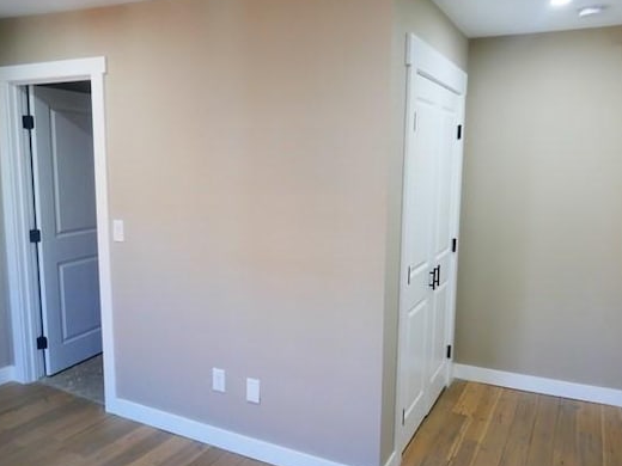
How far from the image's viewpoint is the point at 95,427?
10.2 ft

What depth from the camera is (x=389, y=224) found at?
7.75ft

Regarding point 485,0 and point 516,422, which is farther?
point 516,422

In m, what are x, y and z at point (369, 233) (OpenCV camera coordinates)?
(0.26, 0.00, 2.36)

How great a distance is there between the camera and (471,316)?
3.77 metres

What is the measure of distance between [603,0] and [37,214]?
12.1 ft

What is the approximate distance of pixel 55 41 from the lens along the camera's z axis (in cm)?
313

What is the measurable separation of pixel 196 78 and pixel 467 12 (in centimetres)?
154

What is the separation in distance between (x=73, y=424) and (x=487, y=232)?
298 cm

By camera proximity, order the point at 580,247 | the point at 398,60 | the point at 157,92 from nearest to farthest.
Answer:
the point at 398,60
the point at 157,92
the point at 580,247

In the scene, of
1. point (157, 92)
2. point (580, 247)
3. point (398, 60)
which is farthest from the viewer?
point (580, 247)

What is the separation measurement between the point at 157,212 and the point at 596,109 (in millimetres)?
2774

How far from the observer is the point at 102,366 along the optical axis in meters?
3.98

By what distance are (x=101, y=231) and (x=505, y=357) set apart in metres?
2.87

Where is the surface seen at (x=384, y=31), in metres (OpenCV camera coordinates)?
(0.32, -0.86, 2.25)

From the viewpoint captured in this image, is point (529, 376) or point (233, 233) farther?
point (529, 376)

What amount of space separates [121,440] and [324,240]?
171cm

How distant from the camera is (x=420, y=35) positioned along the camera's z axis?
2.58 m

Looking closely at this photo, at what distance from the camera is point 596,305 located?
11.2 feet

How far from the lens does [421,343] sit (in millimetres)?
3031

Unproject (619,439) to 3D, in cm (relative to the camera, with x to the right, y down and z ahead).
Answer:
(180, 120, 304)

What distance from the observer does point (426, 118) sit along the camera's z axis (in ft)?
9.12

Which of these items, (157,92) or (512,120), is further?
(512,120)
